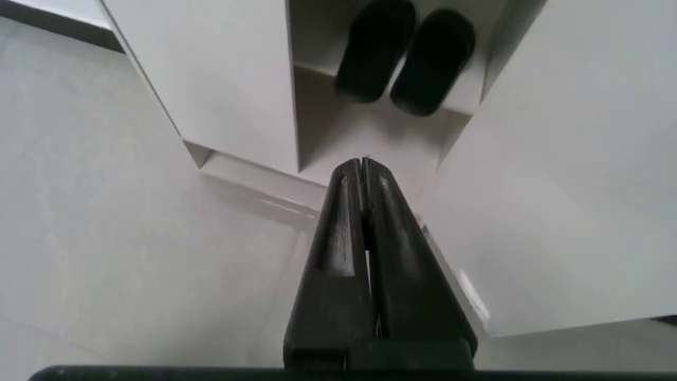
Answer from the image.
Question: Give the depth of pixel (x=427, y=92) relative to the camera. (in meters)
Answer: 0.56 m

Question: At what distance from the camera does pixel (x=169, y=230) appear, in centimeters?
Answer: 87 cm

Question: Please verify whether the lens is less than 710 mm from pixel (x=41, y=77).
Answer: no

